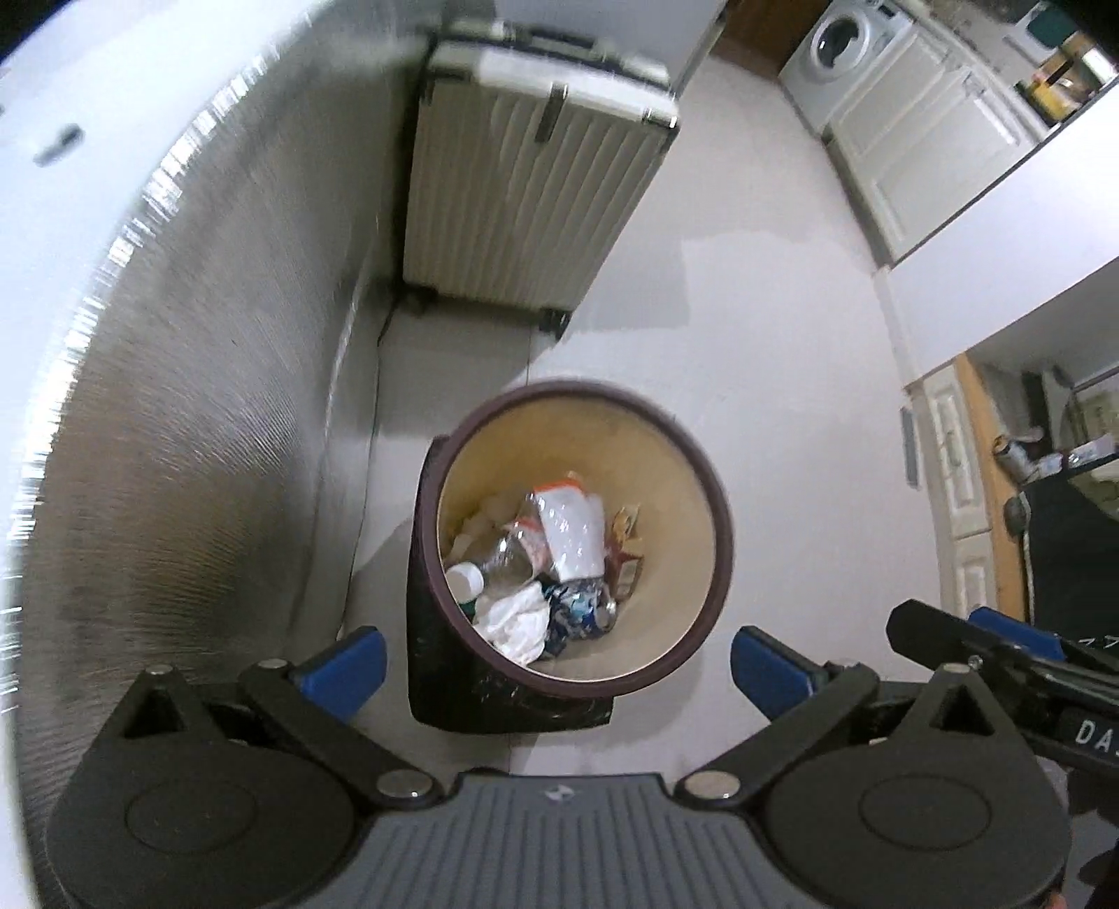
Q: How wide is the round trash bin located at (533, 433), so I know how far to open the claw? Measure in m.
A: 0.248 metres
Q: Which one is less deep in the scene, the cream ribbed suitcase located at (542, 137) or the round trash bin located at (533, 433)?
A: the round trash bin
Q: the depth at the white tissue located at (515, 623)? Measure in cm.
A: 48.5 centimetres
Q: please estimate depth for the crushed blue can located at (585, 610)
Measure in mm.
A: 516 millimetres
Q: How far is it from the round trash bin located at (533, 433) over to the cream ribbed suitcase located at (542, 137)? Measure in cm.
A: 43.8 centimetres
